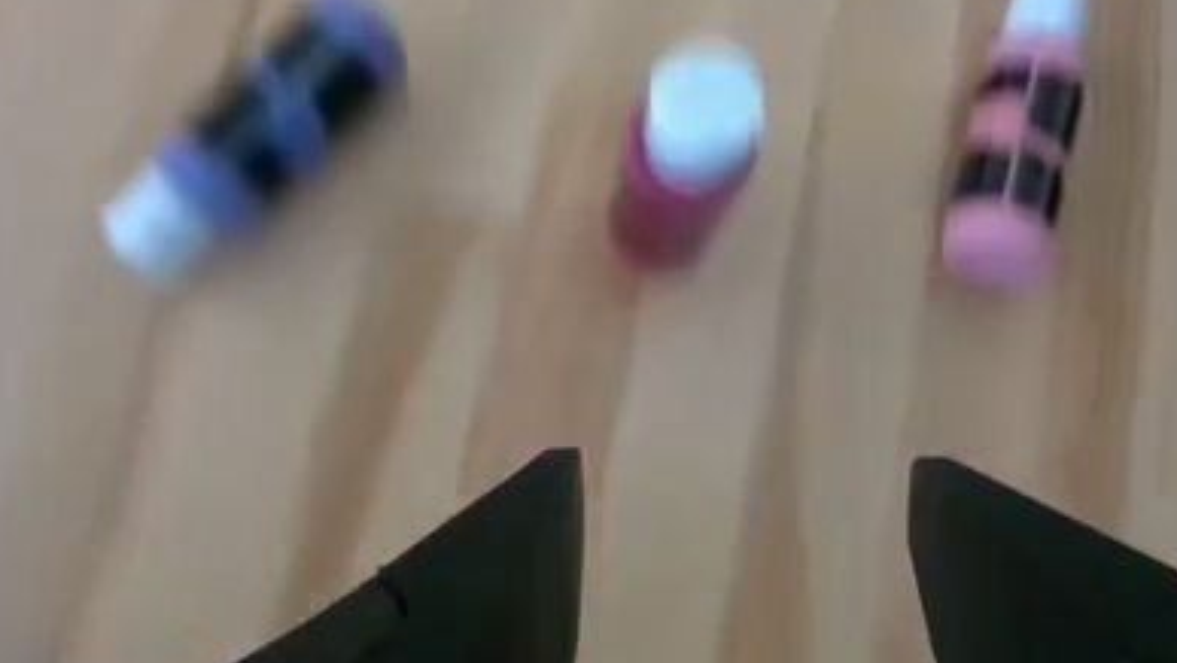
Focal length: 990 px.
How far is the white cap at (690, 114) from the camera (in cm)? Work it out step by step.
Actual size ~ 2.7 cm
Edge pixels: (646, 114), (764, 114)
Apparent size = 764 - 646 = 118 px
Depth = focal length * actual size / apparent size = 990 * 2.7 / 118 = 22.7 cm
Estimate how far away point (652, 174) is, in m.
0.243
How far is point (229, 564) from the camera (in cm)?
28.5
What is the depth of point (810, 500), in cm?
31.1
